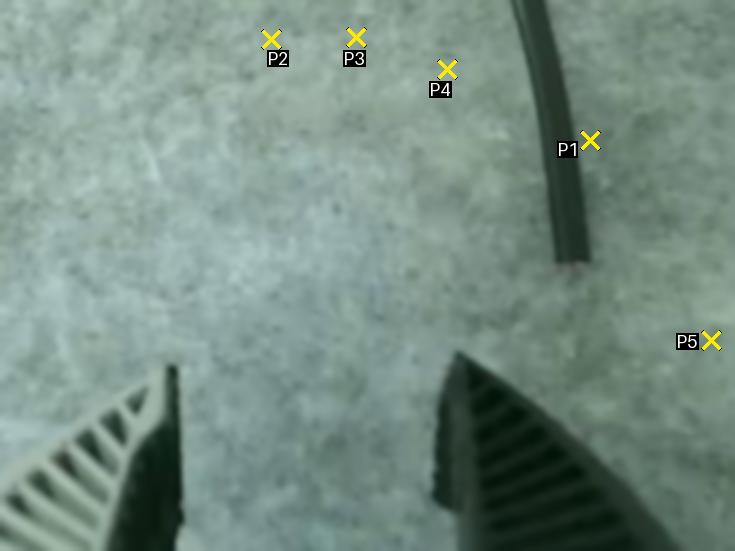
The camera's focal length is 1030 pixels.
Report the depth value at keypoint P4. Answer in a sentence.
The range from the camera to keypoint P4 is 18 cm.

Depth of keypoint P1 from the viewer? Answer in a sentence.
The distance from the camera to keypoint P1 comes out to 17 cm.

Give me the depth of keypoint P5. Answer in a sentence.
Seen from the camera, keypoint P5 lies at a depth of 17 cm.

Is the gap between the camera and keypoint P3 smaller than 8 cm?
no

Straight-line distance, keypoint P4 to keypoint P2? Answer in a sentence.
The actual distance between keypoint P4 and keypoint P2 is close to 3 cm.

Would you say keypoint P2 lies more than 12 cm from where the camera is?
yes

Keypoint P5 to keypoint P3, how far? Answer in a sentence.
In the real scene, keypoint P5 and keypoint P3 are separated by 8 cm, point to point.

